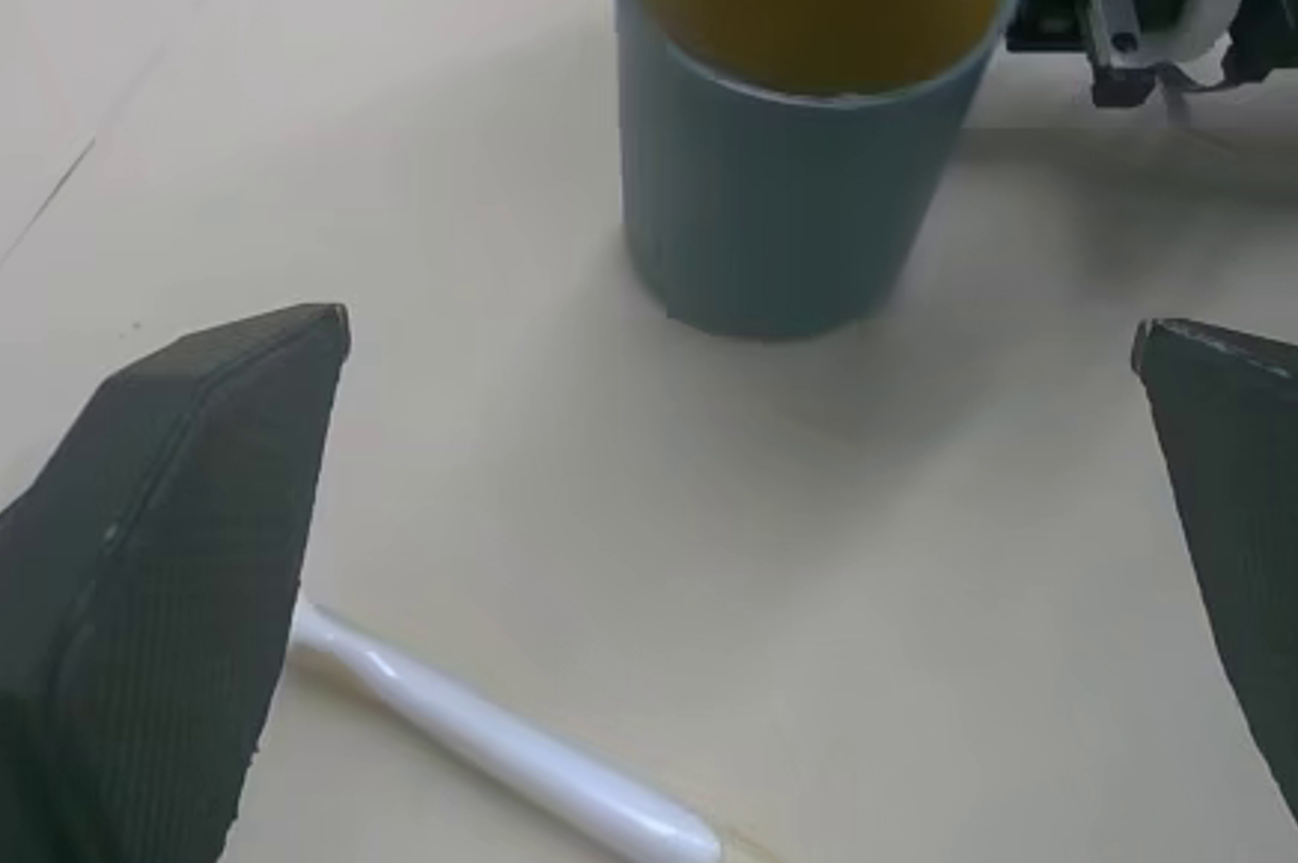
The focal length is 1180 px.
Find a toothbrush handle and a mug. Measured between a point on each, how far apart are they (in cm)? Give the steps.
Toothbrush handle: at (519, 769), depth ≈ 22.3 cm
Mug: at (799, 123), depth ≈ 23.7 cm
Difference in the image plane ≈ 13.6 cm
Depth difference = 23.7 − 22.3 = 1.4 cm
Total distance = √(difference in the image plane² + depth difference²) = √(13.6² + 1.4²) = 13.7 cm
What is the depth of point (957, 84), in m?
0.238
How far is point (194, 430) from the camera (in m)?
0.071
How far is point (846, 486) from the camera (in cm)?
27.4
